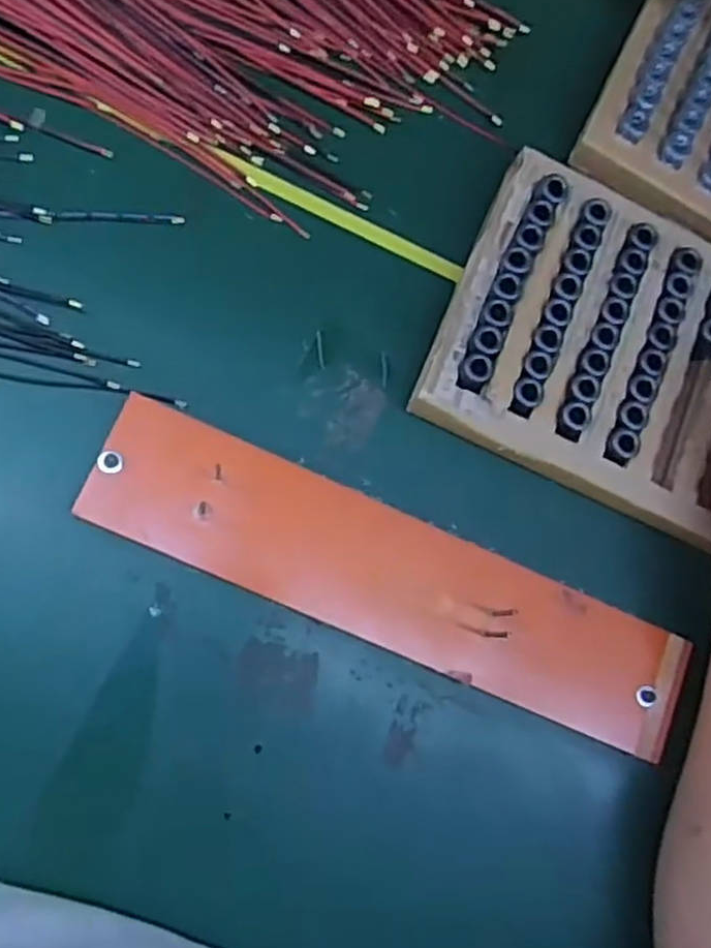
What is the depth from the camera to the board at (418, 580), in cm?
42.5
